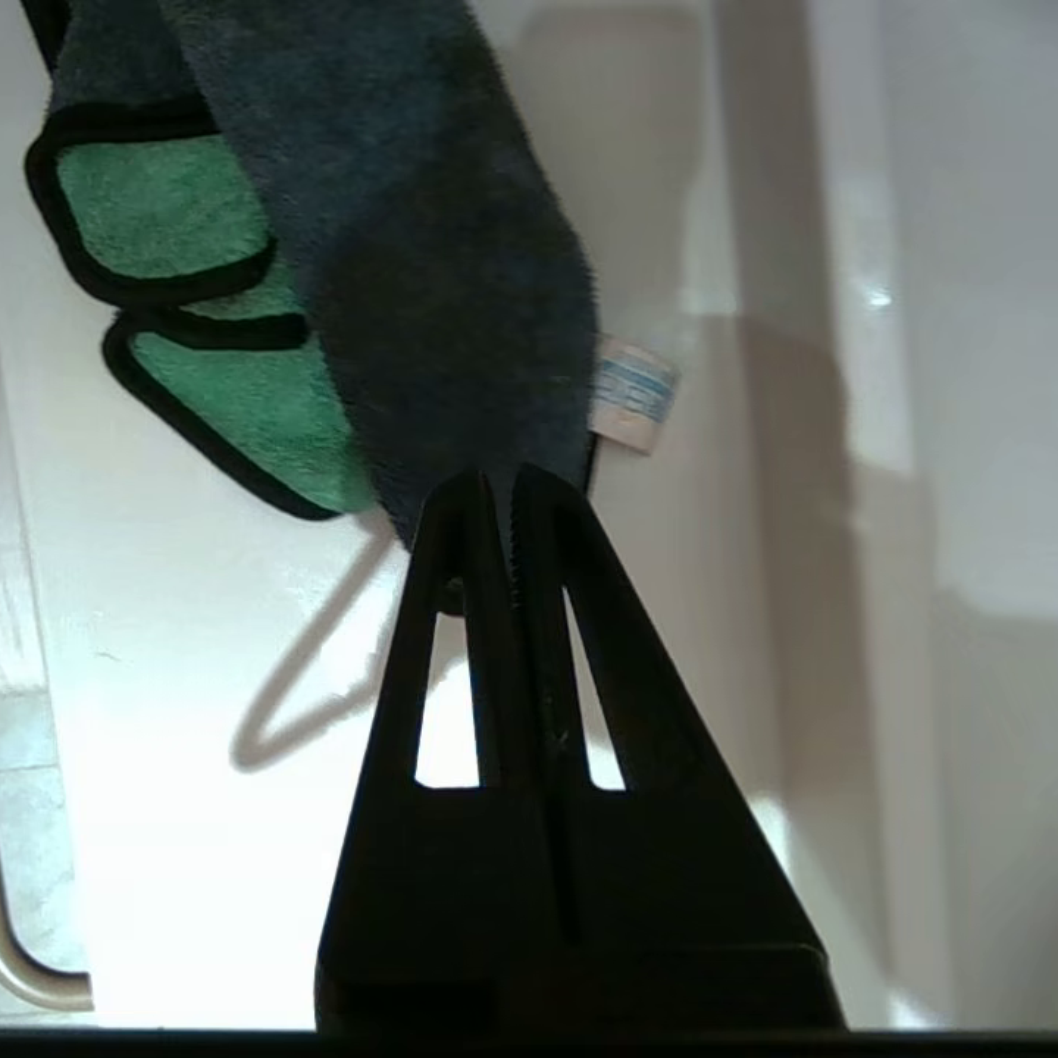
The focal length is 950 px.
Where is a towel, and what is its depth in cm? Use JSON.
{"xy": [418, 222], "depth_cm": 23.8}
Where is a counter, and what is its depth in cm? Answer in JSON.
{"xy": [181, 661], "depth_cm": 29.2}
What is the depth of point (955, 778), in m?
0.307
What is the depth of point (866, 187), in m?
0.221
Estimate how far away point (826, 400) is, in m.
0.234
